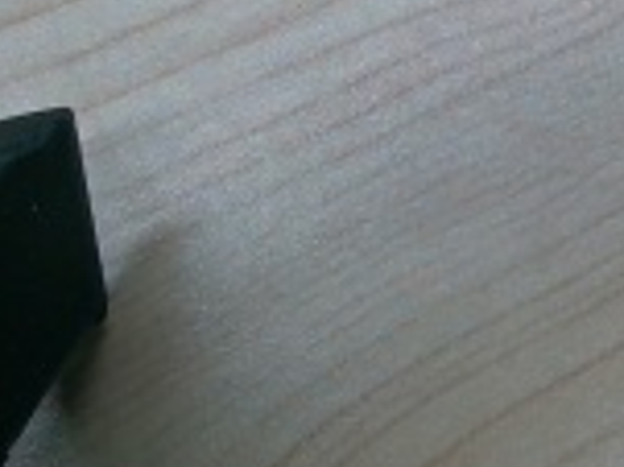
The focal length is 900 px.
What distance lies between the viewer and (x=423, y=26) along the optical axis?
10.4 cm

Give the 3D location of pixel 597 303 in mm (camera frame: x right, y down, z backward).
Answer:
(30, 7, -90)

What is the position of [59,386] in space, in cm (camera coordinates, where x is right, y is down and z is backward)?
(-2.5, 1.5, -9.7)

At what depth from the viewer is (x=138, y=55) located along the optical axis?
108 mm

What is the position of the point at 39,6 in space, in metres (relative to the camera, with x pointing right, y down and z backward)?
(-0.032, -0.027, -0.112)

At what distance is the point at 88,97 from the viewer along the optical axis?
107mm

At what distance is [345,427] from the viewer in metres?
0.091

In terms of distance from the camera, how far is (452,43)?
0.102m

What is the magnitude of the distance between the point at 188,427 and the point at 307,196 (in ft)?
0.087

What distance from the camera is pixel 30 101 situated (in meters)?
0.108

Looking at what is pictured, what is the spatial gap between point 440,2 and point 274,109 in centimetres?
2.3

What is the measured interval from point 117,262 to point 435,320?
0.034 metres

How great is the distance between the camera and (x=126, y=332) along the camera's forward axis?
0.098m

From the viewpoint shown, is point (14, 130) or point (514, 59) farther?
point (514, 59)

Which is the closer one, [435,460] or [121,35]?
[435,460]

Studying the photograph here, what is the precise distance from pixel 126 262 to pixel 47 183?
0.074 feet

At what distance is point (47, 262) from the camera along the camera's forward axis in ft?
0.261

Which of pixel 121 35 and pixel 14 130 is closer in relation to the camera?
pixel 14 130

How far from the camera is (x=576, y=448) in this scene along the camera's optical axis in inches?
3.41

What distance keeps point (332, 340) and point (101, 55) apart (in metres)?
0.044

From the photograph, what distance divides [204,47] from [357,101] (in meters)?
0.019
